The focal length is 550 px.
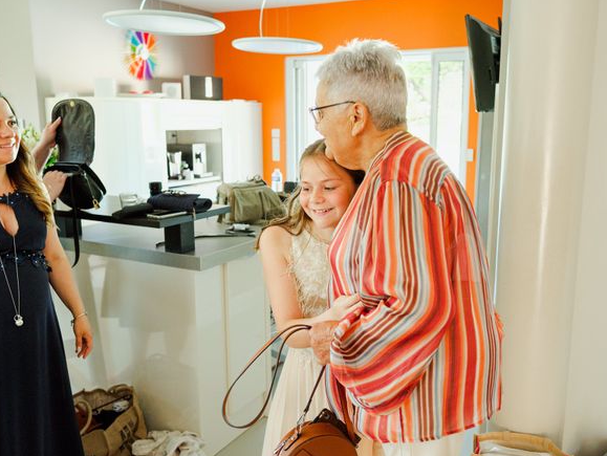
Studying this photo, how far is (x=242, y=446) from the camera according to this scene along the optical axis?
8.19ft

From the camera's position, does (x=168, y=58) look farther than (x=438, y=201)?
Yes

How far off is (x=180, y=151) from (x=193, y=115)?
601mm

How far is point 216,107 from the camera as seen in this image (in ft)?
21.1

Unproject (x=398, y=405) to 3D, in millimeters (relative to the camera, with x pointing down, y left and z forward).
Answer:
(330, -178, 1020)

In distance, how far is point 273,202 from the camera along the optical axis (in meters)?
2.94

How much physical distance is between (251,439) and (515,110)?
1827mm

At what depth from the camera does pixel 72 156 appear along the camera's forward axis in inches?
89.8

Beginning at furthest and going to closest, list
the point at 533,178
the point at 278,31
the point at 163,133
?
the point at 278,31 > the point at 163,133 > the point at 533,178

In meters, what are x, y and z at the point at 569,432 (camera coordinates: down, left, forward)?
(0.73, -0.96, 1.95)

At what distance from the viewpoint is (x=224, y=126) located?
6610mm

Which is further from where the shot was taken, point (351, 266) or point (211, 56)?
point (211, 56)

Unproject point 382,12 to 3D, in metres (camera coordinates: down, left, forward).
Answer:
(-2.46, -0.90, 6.25)

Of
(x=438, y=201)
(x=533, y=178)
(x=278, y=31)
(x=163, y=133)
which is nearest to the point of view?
(x=438, y=201)

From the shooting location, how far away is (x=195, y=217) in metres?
2.32

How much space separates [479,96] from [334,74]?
3.83ft

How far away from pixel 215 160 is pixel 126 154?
157 centimetres

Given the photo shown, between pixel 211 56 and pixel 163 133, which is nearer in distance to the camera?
pixel 163 133

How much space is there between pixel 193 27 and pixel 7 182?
4.61 feet

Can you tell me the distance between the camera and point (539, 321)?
1777 millimetres

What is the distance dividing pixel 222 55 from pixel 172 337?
5734 mm

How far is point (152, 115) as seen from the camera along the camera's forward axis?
18.1 ft

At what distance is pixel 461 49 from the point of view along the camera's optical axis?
587 cm
